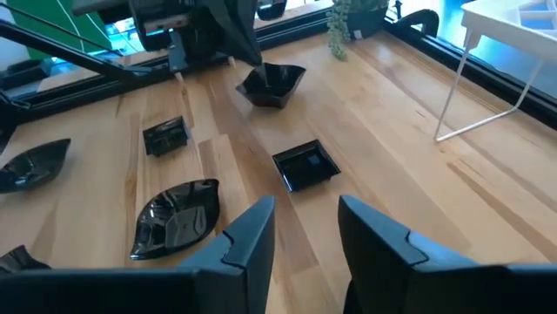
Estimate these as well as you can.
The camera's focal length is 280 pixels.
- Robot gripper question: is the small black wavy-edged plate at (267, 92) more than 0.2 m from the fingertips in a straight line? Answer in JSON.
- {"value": true}
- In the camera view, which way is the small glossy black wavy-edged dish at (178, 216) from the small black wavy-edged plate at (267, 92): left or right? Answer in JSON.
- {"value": "left"}
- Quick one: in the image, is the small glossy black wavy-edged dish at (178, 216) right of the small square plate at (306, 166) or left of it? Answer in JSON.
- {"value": "left"}
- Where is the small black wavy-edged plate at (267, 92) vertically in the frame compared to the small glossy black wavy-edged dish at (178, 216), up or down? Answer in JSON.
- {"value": "up"}
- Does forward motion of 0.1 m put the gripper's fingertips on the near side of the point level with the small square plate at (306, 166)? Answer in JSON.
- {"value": true}
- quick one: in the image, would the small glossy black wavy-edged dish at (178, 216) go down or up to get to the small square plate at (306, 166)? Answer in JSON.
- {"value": "up"}
